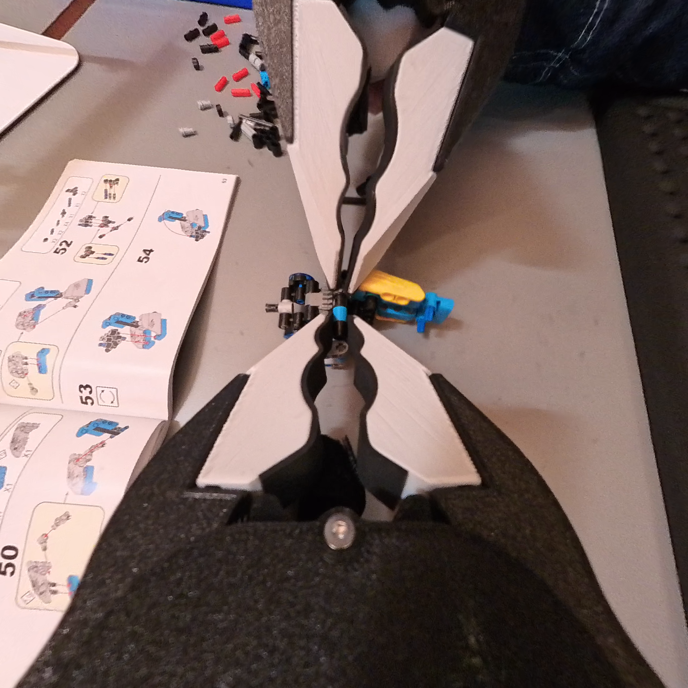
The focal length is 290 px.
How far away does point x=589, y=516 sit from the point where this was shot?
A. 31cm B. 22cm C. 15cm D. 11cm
C

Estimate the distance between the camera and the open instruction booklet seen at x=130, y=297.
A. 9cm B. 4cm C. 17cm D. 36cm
C

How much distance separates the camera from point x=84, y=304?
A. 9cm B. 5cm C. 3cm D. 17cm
D

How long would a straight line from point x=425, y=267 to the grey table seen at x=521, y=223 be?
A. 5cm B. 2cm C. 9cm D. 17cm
C

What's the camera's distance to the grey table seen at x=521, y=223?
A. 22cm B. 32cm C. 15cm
A

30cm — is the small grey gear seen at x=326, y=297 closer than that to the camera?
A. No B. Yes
B

